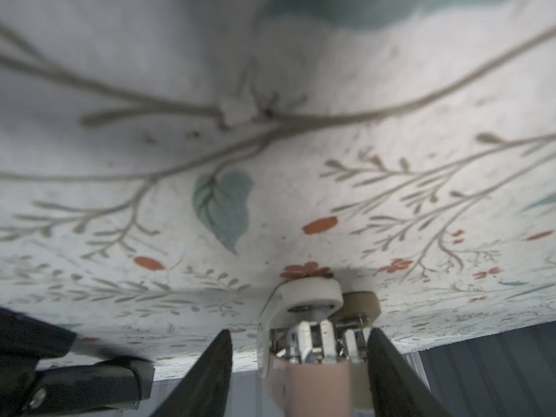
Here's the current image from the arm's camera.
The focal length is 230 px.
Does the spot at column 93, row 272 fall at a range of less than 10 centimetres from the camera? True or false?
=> true
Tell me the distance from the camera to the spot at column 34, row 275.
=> 7.4 centimetres
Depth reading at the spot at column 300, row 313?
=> 9.2 centimetres
